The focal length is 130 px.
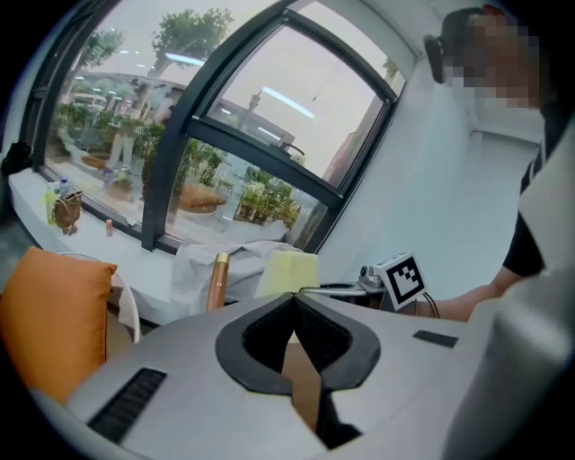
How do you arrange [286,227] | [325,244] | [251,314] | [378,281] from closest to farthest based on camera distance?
[251,314] → [378,281] → [325,244] → [286,227]

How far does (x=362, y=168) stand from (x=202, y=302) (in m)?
0.999

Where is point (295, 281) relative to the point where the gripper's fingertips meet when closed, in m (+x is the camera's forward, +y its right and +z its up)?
(0.104, 0.000, -0.035)

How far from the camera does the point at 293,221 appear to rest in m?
0.998

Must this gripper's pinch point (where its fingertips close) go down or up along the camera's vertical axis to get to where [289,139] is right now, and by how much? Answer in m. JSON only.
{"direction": "up", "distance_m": 0.480}

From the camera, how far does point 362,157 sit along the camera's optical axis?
2.195 feet

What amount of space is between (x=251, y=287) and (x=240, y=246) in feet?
0.716

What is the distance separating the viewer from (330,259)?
70.8 centimetres

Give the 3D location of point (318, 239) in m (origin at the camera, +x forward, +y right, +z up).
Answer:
(0.815, 0.172, -0.069)

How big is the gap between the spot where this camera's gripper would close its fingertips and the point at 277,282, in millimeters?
110

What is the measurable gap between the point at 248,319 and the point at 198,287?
1.920 feet

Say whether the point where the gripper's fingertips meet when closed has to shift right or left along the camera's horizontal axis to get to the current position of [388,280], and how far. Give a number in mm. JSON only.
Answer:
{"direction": "right", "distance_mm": 124}

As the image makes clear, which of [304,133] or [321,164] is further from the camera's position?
[321,164]

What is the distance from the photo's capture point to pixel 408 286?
0.143 metres

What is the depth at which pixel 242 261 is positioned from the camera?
0.603m

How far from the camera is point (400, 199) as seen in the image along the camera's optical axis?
485mm

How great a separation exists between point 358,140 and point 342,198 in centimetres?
35.9

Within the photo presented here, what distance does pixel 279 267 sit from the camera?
0.215m

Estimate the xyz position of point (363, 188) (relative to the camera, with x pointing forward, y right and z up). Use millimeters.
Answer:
(668, 395, 215)

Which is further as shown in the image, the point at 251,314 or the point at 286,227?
the point at 286,227

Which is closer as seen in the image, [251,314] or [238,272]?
[251,314]

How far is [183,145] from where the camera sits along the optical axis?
47.4cm

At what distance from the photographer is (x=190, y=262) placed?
1.798 ft

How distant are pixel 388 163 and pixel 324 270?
2.161ft

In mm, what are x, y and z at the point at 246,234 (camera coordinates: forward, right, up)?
(911, -300, -41)

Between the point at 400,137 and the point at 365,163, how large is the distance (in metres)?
0.242

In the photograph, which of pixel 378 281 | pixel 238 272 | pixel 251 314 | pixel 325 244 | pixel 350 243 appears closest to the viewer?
pixel 251 314
